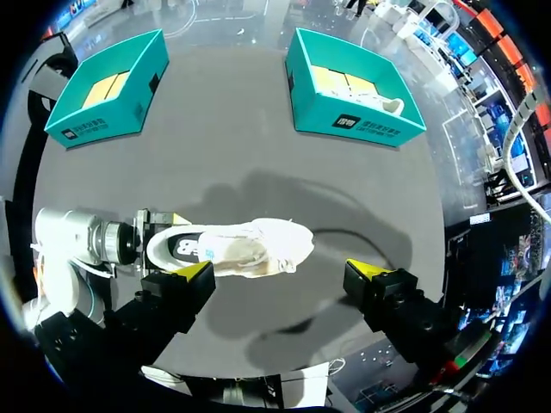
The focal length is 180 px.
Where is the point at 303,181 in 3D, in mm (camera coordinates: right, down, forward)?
(58, -38, 402)

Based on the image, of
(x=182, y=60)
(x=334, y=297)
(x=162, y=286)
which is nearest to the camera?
(x=162, y=286)

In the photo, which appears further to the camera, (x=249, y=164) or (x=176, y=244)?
(x=249, y=164)

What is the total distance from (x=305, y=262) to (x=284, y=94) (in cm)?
43.3

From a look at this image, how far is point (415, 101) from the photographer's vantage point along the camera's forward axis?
632 mm

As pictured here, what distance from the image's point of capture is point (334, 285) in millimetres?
369

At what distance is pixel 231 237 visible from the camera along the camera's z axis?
26.9cm

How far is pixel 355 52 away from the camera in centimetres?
40.7

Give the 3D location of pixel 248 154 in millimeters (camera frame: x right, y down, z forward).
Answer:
(-64, -98, 388)

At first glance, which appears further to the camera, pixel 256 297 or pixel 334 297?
pixel 334 297

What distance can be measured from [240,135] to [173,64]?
0.381m

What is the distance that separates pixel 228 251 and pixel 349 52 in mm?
650

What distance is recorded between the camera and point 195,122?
37.7 cm

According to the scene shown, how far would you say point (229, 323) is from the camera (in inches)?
12.10

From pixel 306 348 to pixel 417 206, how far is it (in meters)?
0.533

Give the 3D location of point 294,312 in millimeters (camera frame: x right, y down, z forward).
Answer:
(38, 247, 340)

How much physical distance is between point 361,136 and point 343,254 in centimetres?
31.2

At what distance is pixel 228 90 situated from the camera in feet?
1.355

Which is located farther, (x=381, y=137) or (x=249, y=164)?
(x=381, y=137)

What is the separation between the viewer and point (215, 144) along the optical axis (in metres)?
0.377

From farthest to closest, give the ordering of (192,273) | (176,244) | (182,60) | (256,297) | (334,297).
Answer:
(182,60) → (334,297) → (256,297) → (176,244) → (192,273)

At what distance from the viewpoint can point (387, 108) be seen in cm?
42.2

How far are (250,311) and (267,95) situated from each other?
20.49 inches
